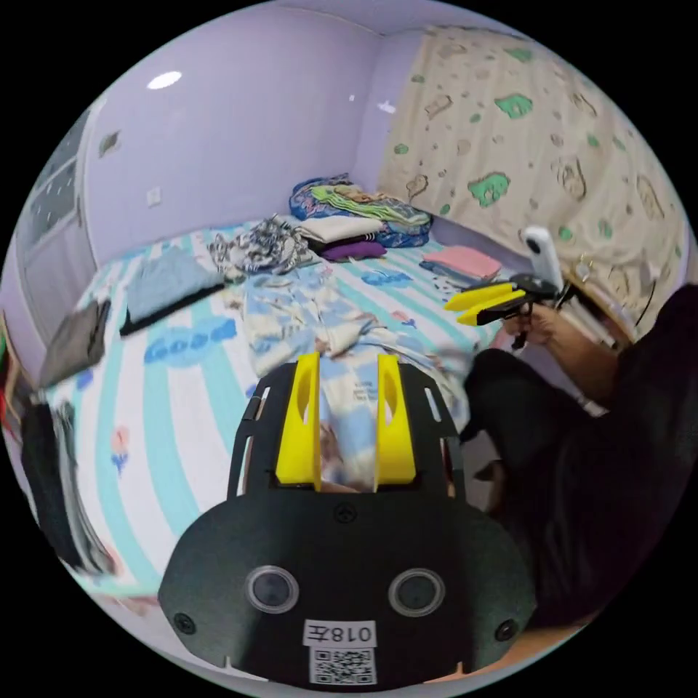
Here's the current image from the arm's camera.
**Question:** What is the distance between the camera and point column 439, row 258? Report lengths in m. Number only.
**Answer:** 0.978

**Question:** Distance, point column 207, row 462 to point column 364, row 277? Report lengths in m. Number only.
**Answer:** 0.806

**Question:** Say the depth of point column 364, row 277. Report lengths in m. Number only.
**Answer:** 0.819

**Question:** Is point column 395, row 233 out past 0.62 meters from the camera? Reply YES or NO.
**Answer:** YES

